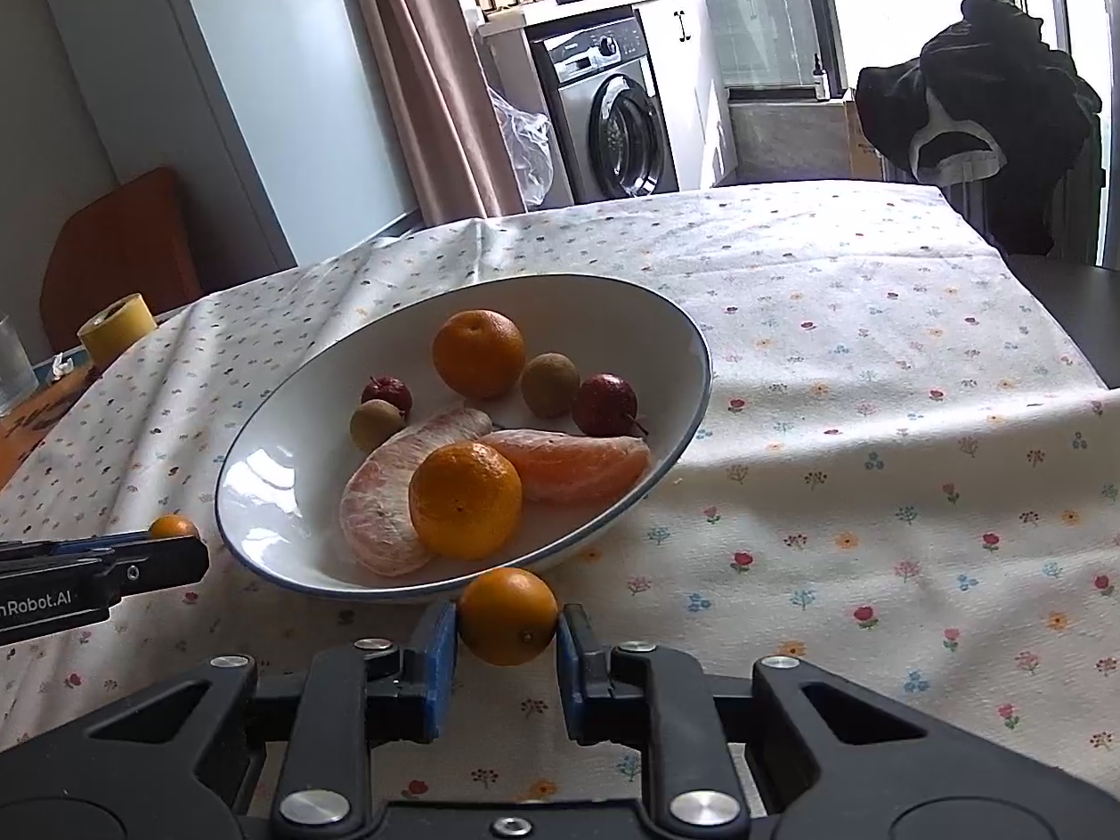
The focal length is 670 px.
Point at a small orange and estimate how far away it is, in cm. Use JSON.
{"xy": [508, 615], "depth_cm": 12.8}
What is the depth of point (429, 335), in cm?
34.0
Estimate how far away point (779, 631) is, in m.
0.18
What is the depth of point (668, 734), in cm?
7.2
